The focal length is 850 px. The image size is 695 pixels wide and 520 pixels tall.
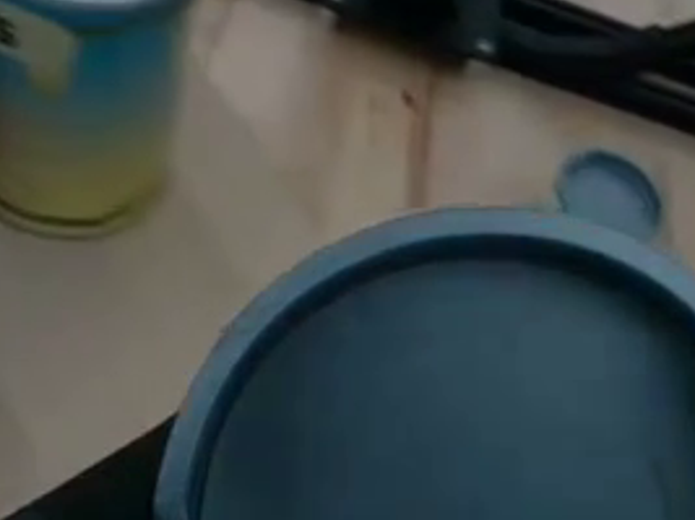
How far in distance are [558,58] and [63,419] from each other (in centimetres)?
46.3

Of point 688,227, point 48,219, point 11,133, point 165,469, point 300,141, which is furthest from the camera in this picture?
point 688,227

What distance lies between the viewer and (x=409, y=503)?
84 mm

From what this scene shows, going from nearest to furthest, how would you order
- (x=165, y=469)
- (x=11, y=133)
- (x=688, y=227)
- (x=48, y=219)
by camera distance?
(x=165, y=469)
(x=11, y=133)
(x=48, y=219)
(x=688, y=227)

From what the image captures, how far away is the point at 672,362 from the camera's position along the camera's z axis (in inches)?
3.40

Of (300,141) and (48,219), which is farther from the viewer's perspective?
(300,141)

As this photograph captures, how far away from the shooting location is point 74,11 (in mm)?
201

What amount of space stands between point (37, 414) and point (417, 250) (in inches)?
7.21

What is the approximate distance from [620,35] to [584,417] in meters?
0.580

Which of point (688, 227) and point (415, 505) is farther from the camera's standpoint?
point (688, 227)

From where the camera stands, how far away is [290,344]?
0.088 meters

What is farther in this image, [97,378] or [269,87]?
[269,87]

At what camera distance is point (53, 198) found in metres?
0.258

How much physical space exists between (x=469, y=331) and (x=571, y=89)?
1.839 ft

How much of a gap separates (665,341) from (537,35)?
0.555 meters

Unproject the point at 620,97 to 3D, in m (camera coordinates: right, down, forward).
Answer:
(0.202, -0.119, 0.615)

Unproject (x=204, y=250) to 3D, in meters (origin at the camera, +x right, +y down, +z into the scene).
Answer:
(-0.047, -0.003, 0.285)

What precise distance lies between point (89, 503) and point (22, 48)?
0.162 m

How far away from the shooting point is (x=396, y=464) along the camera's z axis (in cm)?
8.6

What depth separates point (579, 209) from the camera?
1.443 feet

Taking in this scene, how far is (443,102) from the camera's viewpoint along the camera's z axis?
22.45 inches

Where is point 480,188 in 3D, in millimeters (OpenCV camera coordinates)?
(86, -45, 537)

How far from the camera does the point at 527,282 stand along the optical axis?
0.294 ft
